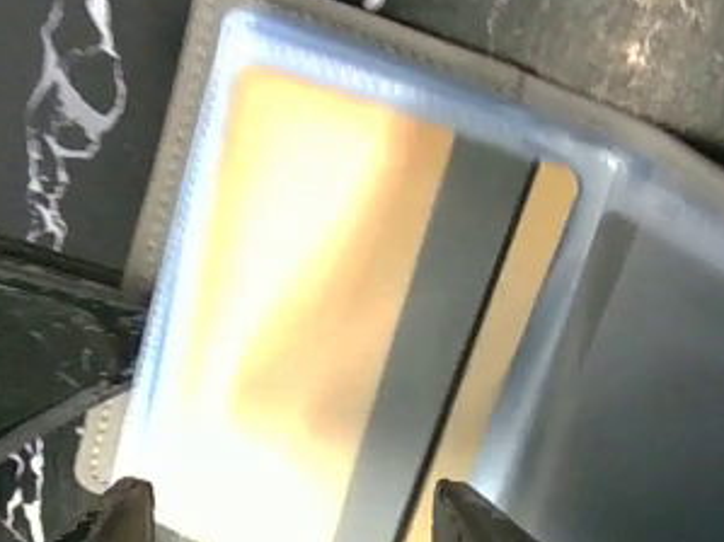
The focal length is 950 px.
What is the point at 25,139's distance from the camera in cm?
21.8

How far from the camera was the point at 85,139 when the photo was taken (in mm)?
206

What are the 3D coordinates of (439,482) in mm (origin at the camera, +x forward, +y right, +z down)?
(146, 12, 33)

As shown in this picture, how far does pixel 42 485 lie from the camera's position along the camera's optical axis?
0.814 ft

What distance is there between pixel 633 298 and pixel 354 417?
4.8 centimetres

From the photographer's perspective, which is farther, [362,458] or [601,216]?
[362,458]

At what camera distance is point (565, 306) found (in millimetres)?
142

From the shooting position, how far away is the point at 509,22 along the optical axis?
0.485 feet

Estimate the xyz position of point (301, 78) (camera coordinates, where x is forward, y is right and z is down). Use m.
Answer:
(0.146, -0.009, -0.028)

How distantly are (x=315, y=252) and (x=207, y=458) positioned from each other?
0.157 feet

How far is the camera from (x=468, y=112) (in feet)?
0.462

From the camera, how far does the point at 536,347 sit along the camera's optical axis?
0.145 m

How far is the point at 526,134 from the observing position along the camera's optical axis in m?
0.139

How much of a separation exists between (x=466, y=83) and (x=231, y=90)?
37 mm

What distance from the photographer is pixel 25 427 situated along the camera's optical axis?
0.169 metres

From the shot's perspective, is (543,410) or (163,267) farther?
(163,267)

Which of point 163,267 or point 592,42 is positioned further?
point 163,267

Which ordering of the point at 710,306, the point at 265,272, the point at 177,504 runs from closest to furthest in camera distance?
the point at 710,306 < the point at 265,272 < the point at 177,504

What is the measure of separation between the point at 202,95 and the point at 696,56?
90mm

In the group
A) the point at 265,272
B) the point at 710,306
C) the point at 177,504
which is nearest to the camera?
the point at 710,306

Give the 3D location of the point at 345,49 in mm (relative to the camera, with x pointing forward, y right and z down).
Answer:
(149, -3, -33)

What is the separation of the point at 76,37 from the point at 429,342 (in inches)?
4.17
